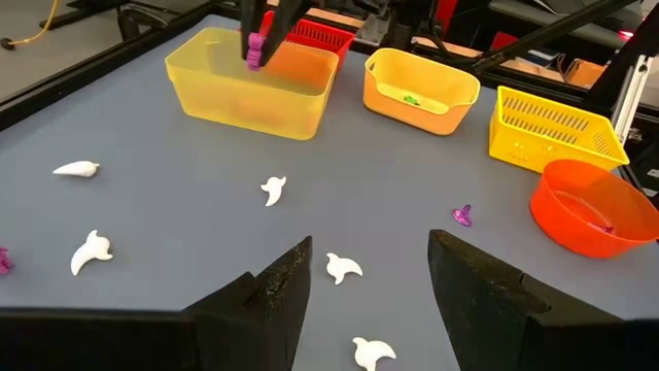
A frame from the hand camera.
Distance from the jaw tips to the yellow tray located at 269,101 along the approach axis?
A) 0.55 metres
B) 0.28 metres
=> B
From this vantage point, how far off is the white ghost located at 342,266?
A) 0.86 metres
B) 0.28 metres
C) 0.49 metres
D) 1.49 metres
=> B
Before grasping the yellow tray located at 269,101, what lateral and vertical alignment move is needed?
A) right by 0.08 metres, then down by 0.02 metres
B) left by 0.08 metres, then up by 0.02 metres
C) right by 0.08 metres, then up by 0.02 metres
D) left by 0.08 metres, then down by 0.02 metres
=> B
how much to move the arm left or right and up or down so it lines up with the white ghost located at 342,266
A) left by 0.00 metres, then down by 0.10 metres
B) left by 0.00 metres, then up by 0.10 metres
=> A
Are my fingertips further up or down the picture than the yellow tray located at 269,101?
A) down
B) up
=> A
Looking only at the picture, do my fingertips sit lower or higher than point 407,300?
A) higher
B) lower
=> A
